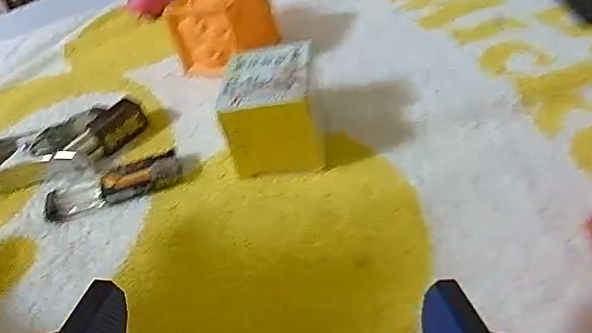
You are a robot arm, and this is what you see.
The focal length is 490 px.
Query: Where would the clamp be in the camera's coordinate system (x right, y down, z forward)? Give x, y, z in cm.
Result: (-14.4, -0.6, 28.6)
